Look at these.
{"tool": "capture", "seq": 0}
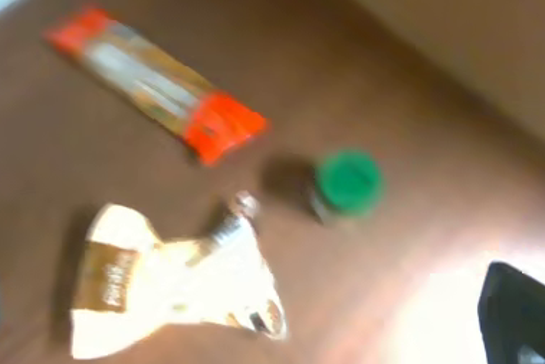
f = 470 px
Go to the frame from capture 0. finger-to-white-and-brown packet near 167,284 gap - 420 mm
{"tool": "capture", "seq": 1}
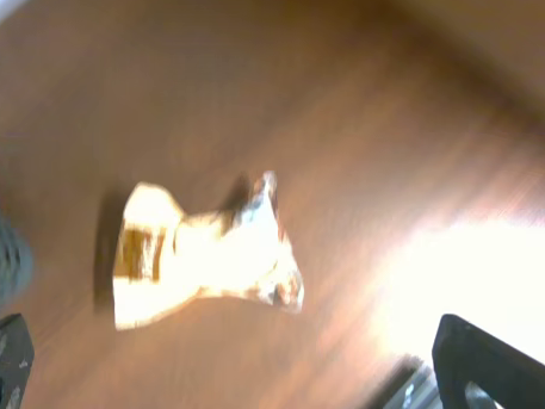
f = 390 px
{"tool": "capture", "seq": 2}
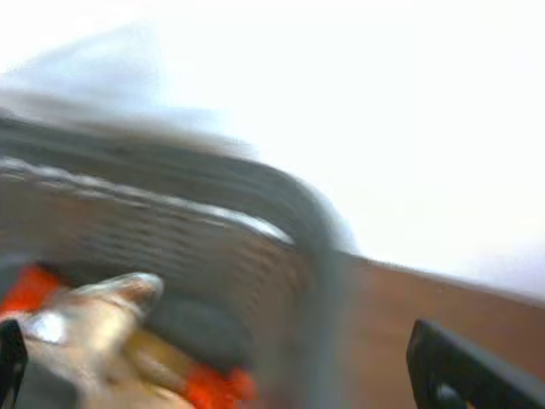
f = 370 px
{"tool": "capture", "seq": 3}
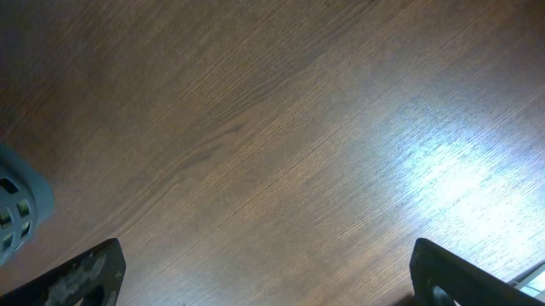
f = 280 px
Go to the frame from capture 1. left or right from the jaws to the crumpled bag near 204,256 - left
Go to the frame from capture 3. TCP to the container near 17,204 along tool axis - 166 mm
